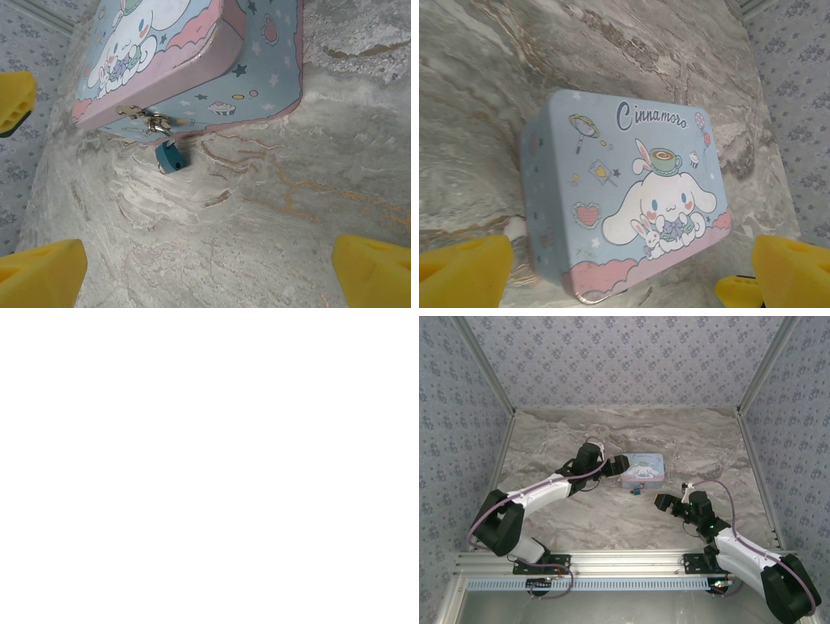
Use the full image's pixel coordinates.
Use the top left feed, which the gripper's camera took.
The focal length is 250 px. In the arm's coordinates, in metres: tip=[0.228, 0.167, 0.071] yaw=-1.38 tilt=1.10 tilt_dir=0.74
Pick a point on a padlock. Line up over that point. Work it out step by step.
Padlock: at (171, 158)
Where the gripper would land: (285, 252)
Offset right in the picture: about -0.079 m
Offset up in the picture: about 0.070 m
Picture right, in the arm's axes = (cos(yaw), sin(yaw)) = (cos(-1.38), sin(-1.38)) = (0.190, -0.982)
Picture up, in the arm's axes = (-sin(yaw), cos(yaw)) = (0.982, 0.190)
Move = offset right * picture right + offset up * picture up = -0.079 * (0.190, -0.982) + 0.070 * (0.982, 0.190) = (0.054, 0.091) m
New position = tip + move = (0.228, 0.167) + (0.054, 0.091) = (0.282, 0.258) m
Distance to move = sqrt(0.054^2 + 0.091^2) = 0.106 m
Lined up before the move (within 0.02 m)? 0.106 >= 0.02, so no
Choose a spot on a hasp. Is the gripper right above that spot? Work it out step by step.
Hasp: at (149, 119)
Where the gripper would land: (285, 252)
Offset right in the picture: about -0.057 m
Offset up in the picture: about 0.082 m
Picture right, in the arm's axes = (cos(yaw), sin(yaw)) = (cos(-1.38), sin(-1.38)) = (0.190, -0.982)
Picture up, in the arm's axes = (-sin(yaw), cos(yaw)) = (0.982, 0.190)
Move = offset right * picture right + offset up * picture up = -0.057 * (0.190, -0.982) + 0.082 * (0.982, 0.190) = (0.070, 0.072) m
New position = tip + move = (0.228, 0.167) + (0.070, 0.072) = (0.298, 0.239) m
Distance to move = sqrt(0.070^2 + 0.072^2) = 0.100 m
Lined up (within 0.02 m)? 0.100 >= 0.02, so no
